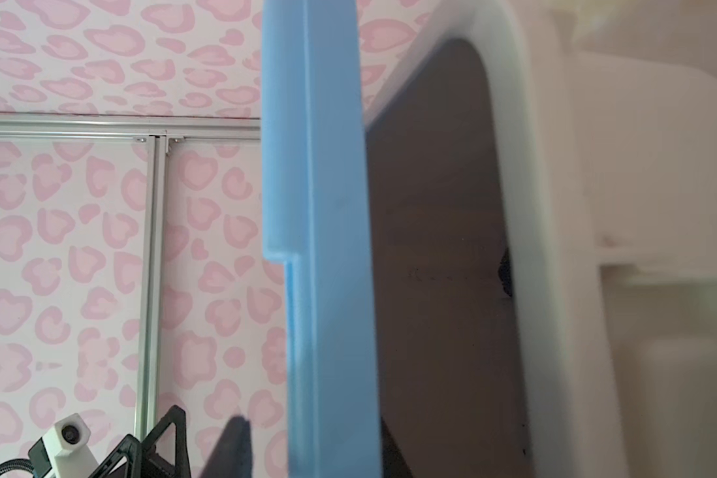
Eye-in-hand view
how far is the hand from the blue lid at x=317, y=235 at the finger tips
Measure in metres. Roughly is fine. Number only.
0.05

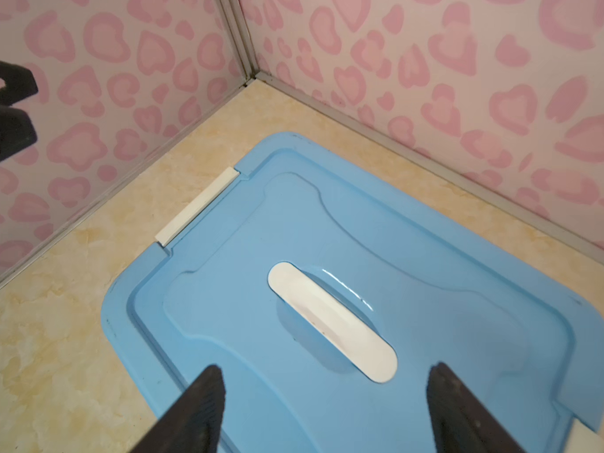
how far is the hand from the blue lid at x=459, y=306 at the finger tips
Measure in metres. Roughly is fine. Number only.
0.16

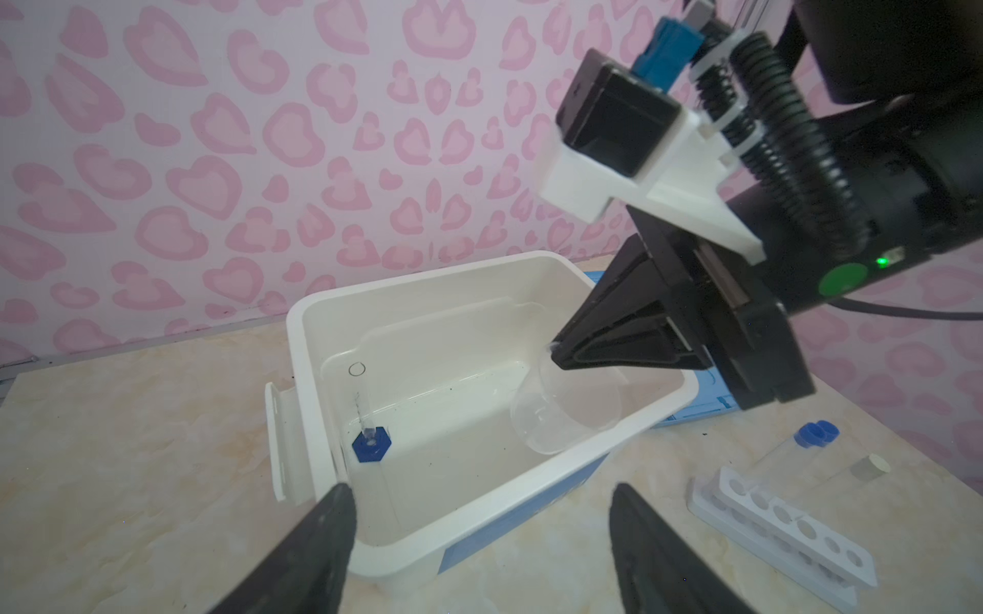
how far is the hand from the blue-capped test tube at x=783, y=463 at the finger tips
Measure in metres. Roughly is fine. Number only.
0.39

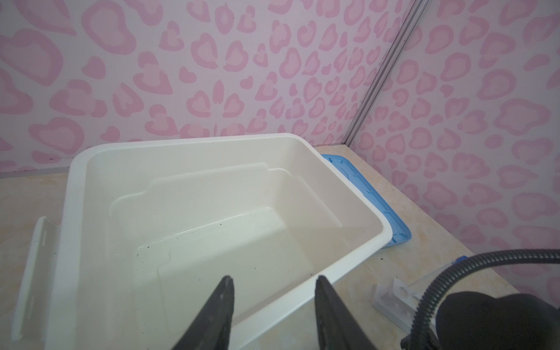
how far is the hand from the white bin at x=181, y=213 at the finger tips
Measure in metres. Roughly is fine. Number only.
0.28

